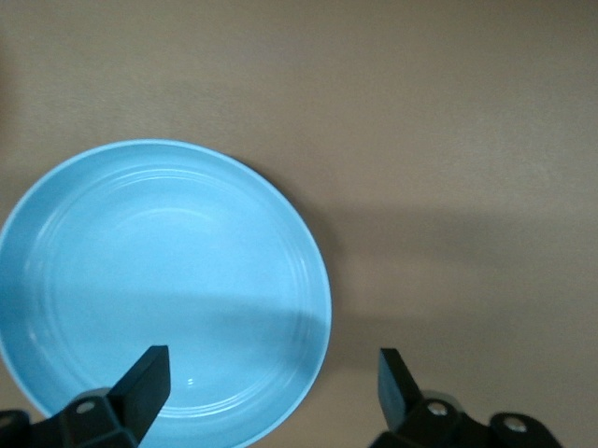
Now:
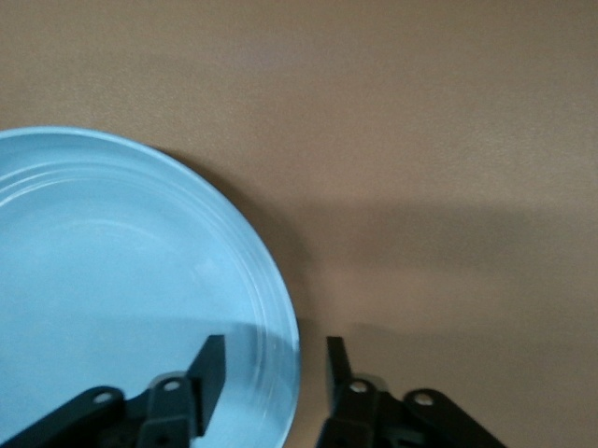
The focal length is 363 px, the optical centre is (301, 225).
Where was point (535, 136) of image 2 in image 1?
[504, 148]
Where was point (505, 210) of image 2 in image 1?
[481, 203]
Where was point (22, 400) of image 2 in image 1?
[113, 348]
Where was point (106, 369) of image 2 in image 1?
[177, 323]
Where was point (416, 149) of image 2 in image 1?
[416, 157]
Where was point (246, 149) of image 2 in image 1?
[288, 156]
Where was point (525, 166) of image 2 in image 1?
[497, 170]
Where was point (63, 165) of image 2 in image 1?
[151, 167]
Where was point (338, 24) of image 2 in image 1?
[359, 62]
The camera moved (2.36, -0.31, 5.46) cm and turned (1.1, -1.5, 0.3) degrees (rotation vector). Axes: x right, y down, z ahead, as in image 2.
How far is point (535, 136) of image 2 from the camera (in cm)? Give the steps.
Same point in image 1: (504, 148)
Lens distortion: small
Corrected for the turn = (504, 148) rotated by (-1.1, 1.5, -0.3) degrees = (515, 153)
Shift in x = 515 - 535 = -20 px
Pixels from centre = 515 - 301 = 214 px
Depth = (focal length * move right - pixels from centre * move ahead) / shift = (363 * 2.36 - 214 * 5.46) / (-20) = (856.68 - 1168.44) / (-20) = -311.76 / (-20) = 15.6 cm
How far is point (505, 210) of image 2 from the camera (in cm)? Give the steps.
Same point in image 1: (481, 203)
Lens distortion: small
Corrected for the turn = (481, 203) rotated by (-1.1, 1.5, -0.3) degrees = (493, 209)
Shift in x = 493 - 505 = -12 px
Pixels from centre = 493 - 301 = 192 px
Depth = (focal length * move right - pixels from centre * move ahead) / shift = (363 * 2.36 - 192 * 5.46) / (-12) = (856.68 - 1048.32) / (-12) = -191.64 / (-12) = 16.0 cm
